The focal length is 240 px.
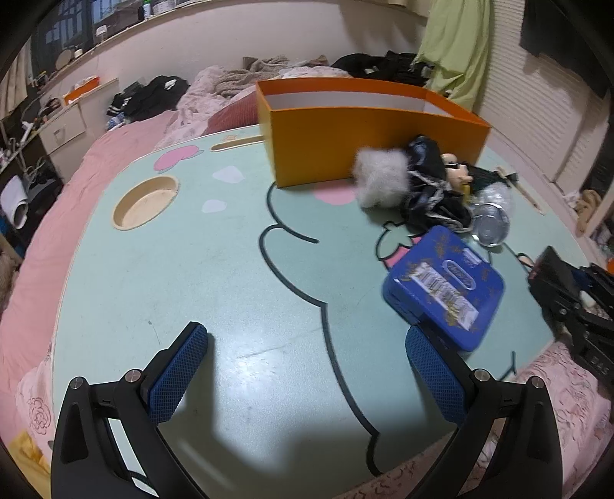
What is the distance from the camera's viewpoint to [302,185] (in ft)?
0.633

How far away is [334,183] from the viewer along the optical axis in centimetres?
19.5

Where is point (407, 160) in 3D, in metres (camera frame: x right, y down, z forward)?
(0.076, -0.079, 0.156)

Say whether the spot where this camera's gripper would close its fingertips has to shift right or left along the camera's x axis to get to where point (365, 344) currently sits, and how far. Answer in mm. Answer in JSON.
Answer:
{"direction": "right", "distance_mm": 31}

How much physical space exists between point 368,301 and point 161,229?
16.3 centimetres

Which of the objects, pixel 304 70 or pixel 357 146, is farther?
pixel 304 70

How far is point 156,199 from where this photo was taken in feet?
0.635

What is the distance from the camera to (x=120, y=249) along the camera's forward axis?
5.99 inches

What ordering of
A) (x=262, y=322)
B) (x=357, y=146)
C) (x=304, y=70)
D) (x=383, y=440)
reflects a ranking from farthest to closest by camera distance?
(x=304, y=70)
(x=357, y=146)
(x=262, y=322)
(x=383, y=440)

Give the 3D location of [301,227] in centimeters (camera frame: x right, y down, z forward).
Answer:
(-0.4, -2.6, 16.4)

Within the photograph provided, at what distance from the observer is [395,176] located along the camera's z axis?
15.0 centimetres

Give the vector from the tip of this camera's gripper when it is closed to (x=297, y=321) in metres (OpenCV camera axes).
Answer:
(-0.005, -0.004, -0.005)

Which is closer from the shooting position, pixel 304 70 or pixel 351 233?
pixel 351 233

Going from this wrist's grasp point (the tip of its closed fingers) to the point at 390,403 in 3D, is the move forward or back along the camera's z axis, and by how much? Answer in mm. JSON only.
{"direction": "back", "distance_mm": 30}

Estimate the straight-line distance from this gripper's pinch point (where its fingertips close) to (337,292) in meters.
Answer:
0.027

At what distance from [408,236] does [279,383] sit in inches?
5.08

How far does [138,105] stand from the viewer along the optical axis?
29.15 inches

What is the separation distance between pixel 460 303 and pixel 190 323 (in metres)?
0.138

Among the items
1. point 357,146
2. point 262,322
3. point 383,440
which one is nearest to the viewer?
point 383,440

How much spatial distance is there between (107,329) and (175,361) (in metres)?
0.088

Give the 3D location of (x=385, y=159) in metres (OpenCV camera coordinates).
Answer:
(0.057, -0.077, 0.154)

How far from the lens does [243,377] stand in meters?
0.108

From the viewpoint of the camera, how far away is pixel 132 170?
0.223m

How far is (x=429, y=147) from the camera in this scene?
0.152 meters

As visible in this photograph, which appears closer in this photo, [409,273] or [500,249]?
[409,273]

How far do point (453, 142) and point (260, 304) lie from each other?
23.1 cm

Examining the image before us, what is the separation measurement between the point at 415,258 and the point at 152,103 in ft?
4.264
